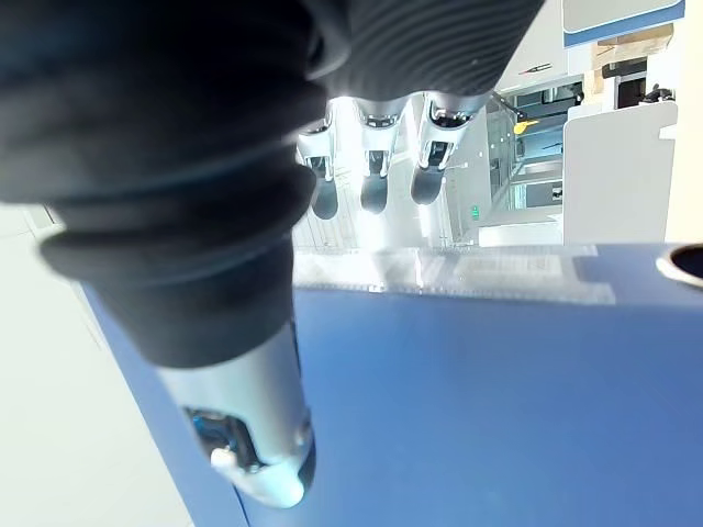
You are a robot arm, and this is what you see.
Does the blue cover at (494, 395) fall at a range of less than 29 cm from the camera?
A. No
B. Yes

B

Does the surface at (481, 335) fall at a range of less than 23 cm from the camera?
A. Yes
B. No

A

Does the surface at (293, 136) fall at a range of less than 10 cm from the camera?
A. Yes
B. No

A

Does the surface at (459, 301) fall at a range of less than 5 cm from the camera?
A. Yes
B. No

B

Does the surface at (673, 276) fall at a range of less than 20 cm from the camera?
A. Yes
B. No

A

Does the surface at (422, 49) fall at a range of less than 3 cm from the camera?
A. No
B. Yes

A

